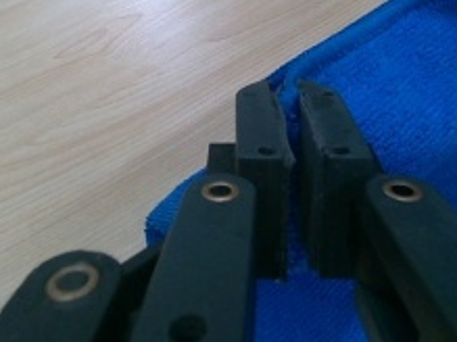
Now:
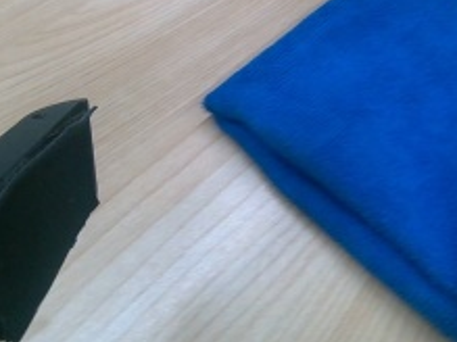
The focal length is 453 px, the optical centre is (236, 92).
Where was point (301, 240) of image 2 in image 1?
out of view
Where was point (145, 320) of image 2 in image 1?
out of view
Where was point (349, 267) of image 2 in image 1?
out of view
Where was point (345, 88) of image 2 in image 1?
hidden
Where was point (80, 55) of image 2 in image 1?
[31, 197]
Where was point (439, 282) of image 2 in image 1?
out of view
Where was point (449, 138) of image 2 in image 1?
out of view
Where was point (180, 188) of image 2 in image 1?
out of view
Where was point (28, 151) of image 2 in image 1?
on the gripper
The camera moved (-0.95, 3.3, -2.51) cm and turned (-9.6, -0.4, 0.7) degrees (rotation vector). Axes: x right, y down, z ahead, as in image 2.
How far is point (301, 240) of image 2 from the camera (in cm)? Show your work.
Match in image 1: out of view, so can't triangulate
Depth ~ 18.3 cm
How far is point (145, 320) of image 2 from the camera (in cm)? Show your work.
Match in image 1: out of view, so can't triangulate
Depth ~ 16.6 cm
